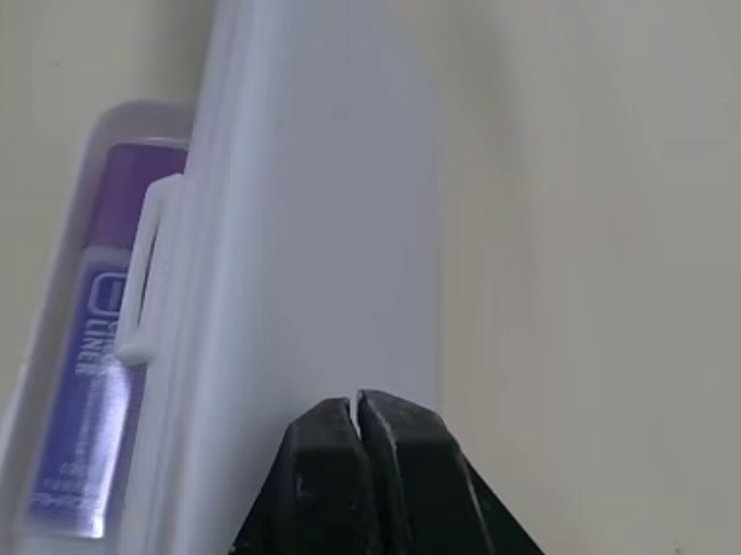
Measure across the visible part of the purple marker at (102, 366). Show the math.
Physical size ≈ 10.0 cm
Edge pixels: (66, 534), (151, 145)
Size in pixels = sqrt((151 - 66)^2 + (534 - 145)^2) = 398 px
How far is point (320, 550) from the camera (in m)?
0.064
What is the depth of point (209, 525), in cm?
8.0
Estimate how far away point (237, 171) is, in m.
0.103
